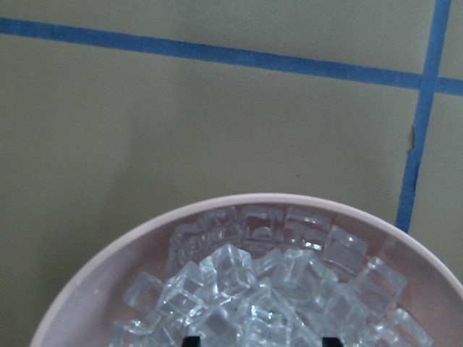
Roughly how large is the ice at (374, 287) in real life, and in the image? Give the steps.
Real span ≈ 2.6 cm
Opposite edges: (358, 274), (395, 305)
Apparent span = √((395 − 358)² + (305 − 274)²) = 48 px
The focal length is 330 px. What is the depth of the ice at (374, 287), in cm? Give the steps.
Distance from the camera = focal length × real span / apparent span = 330 × 2.6 / 48 = 17.9 cm
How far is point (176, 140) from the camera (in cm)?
22.1
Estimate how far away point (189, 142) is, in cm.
22.1
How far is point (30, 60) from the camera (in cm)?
21.4
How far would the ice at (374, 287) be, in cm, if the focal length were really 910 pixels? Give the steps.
Distance from the camera = focal length × real span / apparent span = 910 × 2.6 / 48 = 49.3 cm
